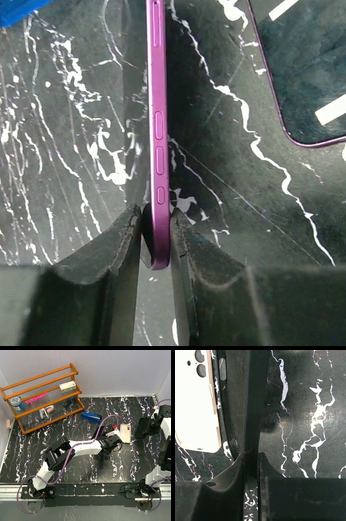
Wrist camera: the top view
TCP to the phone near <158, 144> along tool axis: 0.7 cm
